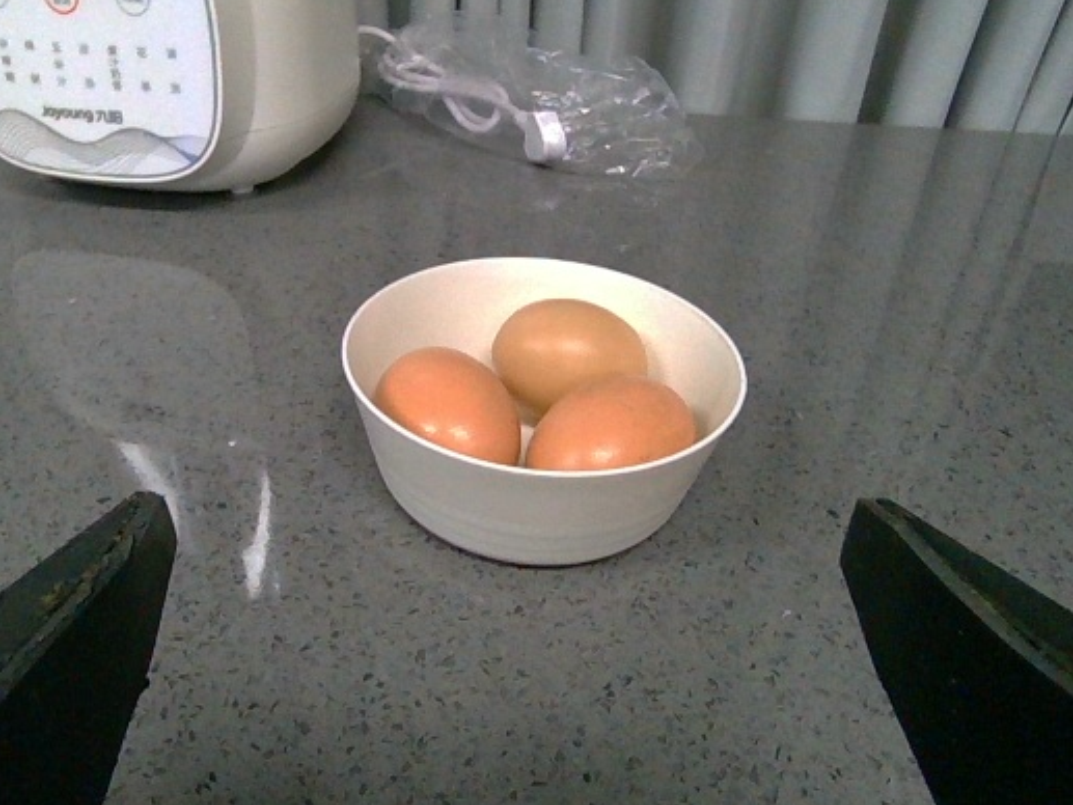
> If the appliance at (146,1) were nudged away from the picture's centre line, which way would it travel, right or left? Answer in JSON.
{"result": "left"}
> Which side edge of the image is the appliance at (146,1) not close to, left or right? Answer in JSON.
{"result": "right"}
